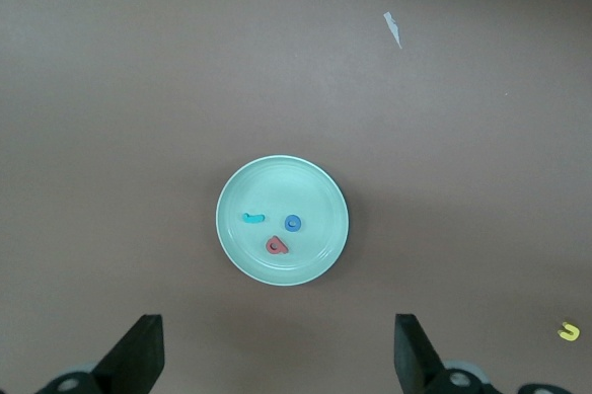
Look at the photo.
Would the green plate located at <276, 187> remain out ahead of the end effector after it moves 20 cm forward? (Y/N) -> Y
left or right to line up w/ the green plate located at <276, 187>? -> left
